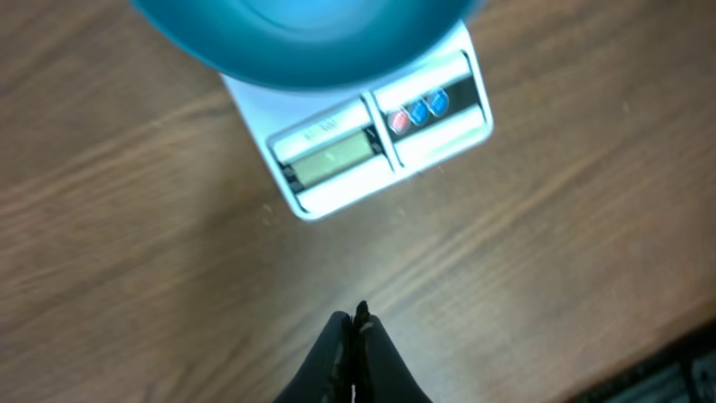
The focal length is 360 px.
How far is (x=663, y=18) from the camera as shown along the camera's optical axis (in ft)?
0.895

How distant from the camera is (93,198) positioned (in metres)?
0.239

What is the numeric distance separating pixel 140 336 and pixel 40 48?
19.8cm

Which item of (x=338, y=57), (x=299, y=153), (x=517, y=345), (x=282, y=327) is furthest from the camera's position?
(x=517, y=345)

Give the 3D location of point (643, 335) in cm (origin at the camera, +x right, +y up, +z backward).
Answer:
(26.2, -12.2, -33.0)

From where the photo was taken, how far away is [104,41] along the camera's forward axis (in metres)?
0.222

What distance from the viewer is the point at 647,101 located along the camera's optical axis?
0.933 ft

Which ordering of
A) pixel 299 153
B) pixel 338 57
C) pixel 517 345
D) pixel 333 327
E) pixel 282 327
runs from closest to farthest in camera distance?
pixel 333 327
pixel 338 57
pixel 299 153
pixel 282 327
pixel 517 345

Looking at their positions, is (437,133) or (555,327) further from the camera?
(555,327)

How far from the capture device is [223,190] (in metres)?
0.250

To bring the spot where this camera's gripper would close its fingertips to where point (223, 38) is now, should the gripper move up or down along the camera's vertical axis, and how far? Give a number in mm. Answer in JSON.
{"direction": "up", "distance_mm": 114}

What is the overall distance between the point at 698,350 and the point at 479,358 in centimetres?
21.1

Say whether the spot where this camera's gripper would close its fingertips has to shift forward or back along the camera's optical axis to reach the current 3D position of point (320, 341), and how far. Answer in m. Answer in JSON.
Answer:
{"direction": "back", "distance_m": 0.020}

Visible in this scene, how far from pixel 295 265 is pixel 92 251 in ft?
0.452

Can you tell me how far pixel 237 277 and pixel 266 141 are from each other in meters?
0.104

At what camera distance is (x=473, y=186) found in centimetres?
27.7

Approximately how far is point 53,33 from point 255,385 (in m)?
0.275

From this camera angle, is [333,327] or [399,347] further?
[399,347]

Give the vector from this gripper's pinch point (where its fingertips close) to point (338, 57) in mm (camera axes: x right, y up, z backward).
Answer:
(-10, 110, -97)

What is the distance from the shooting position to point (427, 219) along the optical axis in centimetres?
27.7

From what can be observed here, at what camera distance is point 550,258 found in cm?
30.0

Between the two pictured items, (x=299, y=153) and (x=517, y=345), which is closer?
(x=299, y=153)

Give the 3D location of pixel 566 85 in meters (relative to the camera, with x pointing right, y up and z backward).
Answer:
(0.157, 0.088, -0.272)

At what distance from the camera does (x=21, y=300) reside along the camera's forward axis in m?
0.245

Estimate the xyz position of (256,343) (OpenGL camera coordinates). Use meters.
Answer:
(-0.078, -0.107, -0.276)

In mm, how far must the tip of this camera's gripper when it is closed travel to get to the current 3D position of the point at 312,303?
190

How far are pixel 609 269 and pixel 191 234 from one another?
13.36 inches
